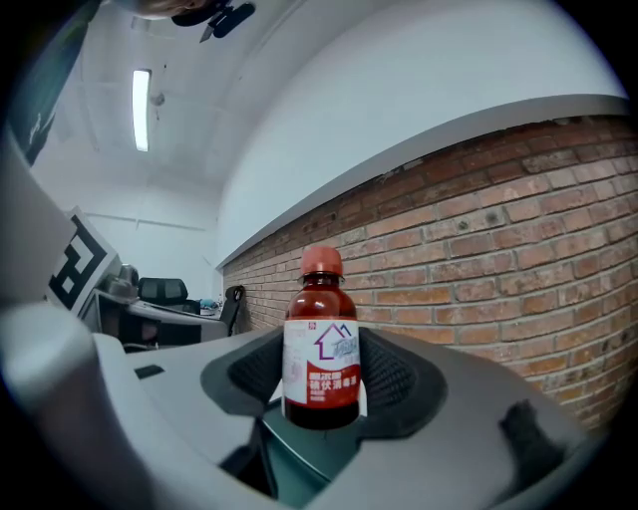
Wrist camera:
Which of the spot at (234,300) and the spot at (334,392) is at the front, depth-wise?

the spot at (334,392)

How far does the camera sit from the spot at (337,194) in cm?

58 cm

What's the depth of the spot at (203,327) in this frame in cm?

11 cm

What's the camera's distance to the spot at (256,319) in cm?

117 cm

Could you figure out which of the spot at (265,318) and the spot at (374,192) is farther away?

the spot at (265,318)

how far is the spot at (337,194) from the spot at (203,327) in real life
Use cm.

59 cm

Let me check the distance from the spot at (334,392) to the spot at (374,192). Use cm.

58 cm

